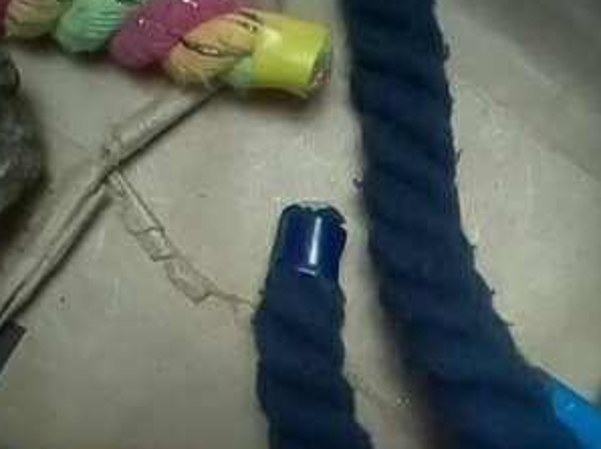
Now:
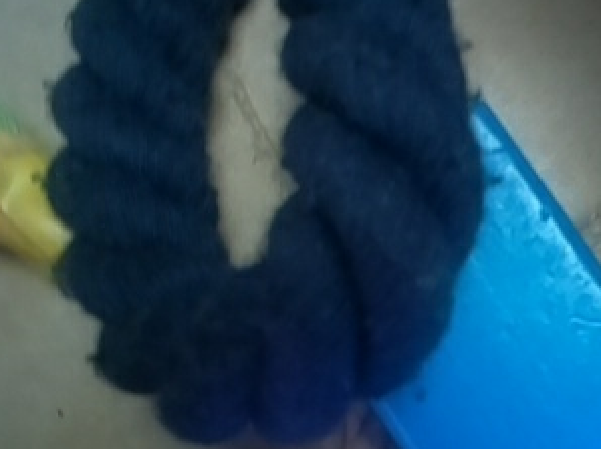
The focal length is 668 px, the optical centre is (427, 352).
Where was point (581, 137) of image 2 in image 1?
[586, 331]
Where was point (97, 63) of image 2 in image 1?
[302, 434]
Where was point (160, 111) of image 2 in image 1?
[345, 442]
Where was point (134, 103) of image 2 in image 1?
[328, 444]
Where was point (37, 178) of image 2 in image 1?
out of view
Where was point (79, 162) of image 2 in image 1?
out of view
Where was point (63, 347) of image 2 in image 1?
out of view
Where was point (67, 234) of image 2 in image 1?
out of view
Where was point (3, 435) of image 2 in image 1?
out of view
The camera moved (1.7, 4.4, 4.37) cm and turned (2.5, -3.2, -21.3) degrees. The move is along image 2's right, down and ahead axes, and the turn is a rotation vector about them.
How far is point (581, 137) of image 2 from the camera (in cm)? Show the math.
Match in image 1: (586, 331)
Lens distortion: small
Corrected for the turn = (586, 331) rotated by (-2.5, 3.2, 21.3) degrees = (617, 426)
Shift in y = 426 - 137 = 289 px
Pixels from centre = 426 - 352 = 74 px
Depth = (focal length * move down - pixels from centre * move ahead) / shift = (668 * 4.4 - 74 * 4.37) / 289 = (2939.2 - 323.38) / 289 = 2615.82 / 289 = 9.1 cm
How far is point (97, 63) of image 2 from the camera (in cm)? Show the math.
Match in image 1: (302, 434)
Lens distortion: too large to triangulate
Depth by eye ~ 7.5 cm
